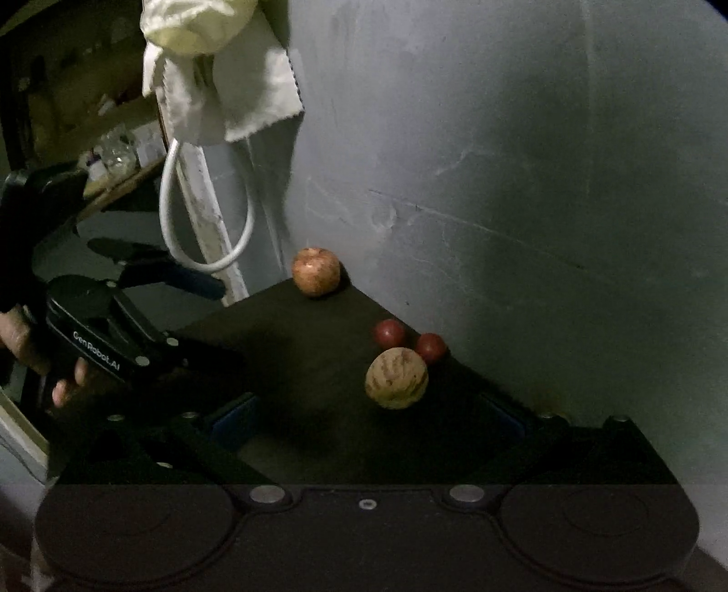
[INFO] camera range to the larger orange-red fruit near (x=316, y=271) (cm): 42
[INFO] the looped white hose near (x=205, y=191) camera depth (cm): 60
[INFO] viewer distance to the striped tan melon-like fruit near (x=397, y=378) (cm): 26
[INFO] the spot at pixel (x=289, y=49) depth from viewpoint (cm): 32
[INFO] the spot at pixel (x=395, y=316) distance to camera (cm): 40
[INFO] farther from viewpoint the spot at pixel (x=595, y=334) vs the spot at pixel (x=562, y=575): spot at pixel (x=595, y=334)
